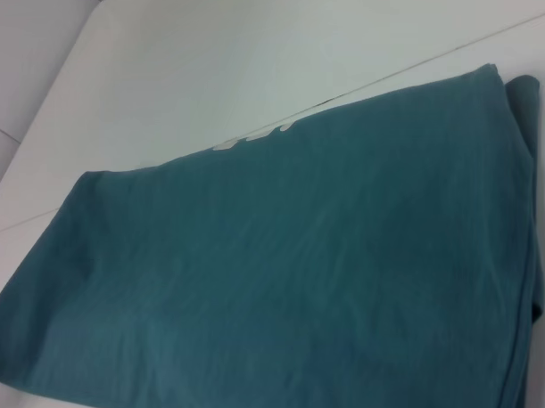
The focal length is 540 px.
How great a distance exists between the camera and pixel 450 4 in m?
0.413

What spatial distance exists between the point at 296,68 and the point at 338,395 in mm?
316

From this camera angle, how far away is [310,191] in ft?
1.307

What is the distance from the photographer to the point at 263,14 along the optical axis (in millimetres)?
618

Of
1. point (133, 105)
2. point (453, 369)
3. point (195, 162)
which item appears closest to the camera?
point (453, 369)

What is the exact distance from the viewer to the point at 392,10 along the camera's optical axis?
0.459 meters

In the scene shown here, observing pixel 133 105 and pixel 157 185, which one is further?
pixel 133 105

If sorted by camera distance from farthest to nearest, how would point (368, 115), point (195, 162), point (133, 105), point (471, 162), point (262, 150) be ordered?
point (133, 105), point (195, 162), point (262, 150), point (368, 115), point (471, 162)

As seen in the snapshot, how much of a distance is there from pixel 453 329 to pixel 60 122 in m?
0.800

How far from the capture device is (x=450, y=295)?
11.10 inches

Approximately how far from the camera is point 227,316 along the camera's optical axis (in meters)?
0.387

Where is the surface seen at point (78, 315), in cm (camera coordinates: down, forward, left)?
(10.5, 51.4, 18.2)

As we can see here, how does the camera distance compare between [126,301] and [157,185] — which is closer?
[126,301]

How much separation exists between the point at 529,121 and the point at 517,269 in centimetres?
9.3

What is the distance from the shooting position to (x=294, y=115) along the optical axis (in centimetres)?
47.0

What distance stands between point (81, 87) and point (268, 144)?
0.577 m

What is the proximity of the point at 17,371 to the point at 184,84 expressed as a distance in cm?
36.1

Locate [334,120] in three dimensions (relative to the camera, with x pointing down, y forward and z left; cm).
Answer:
(-6.6, 42.7, -4.9)

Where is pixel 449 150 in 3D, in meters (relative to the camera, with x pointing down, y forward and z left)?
(-0.033, 0.334, -0.109)

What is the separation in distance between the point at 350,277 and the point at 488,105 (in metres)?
0.134

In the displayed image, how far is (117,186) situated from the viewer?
0.624 m

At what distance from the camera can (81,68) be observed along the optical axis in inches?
39.11

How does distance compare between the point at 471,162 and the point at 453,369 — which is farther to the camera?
the point at 471,162
